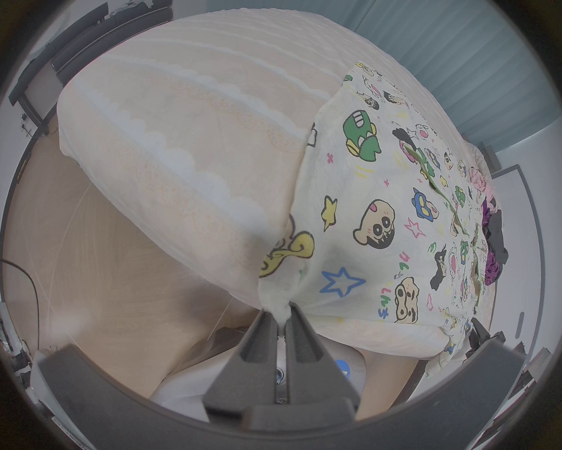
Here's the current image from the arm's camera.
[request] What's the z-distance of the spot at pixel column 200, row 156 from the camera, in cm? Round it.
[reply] 9 cm
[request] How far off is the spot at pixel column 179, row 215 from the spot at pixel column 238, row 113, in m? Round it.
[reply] 0.09 m
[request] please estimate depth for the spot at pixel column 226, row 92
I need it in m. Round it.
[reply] 0.10 m
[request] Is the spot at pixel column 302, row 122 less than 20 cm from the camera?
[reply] Yes
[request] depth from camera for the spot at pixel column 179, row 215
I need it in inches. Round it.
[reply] 3 in
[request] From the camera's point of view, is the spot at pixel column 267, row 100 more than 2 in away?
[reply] Yes
